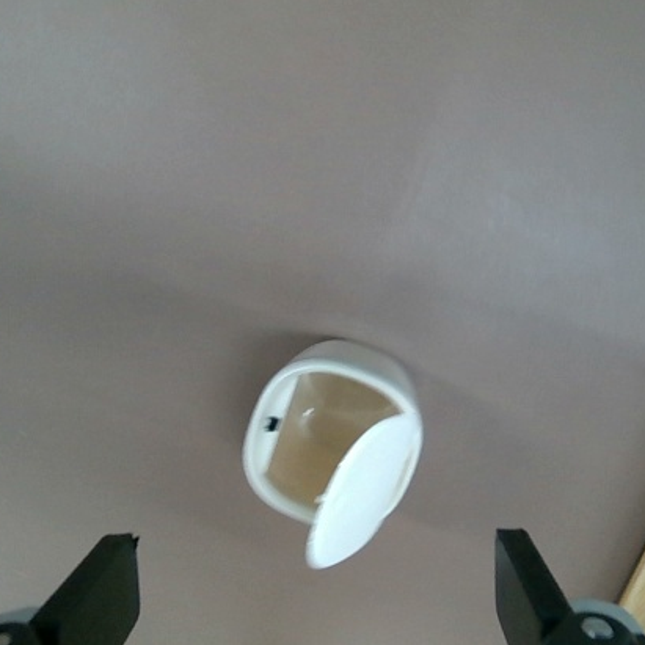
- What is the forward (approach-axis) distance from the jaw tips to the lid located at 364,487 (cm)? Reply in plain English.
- Around 27.3 centimetres forward.
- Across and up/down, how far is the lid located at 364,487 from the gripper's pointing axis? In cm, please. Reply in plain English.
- It's 1.2 centimetres right and 10.4 centimetres down.
